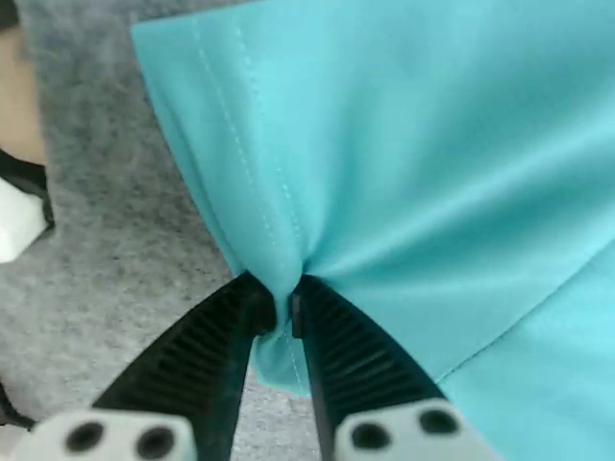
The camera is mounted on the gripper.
how much farther the surface at 63,363 is than the surface at 72,202 = 5.3 cm
nearest to cam (the surface at 19,180|the surface at 352,429) = the surface at 352,429
camera range to the surface at 372,356 = 9.6 cm
distance from camera to the surface at 147,176 = 9.8 cm
distance camera to the surface at 102,19 = 7.7 cm
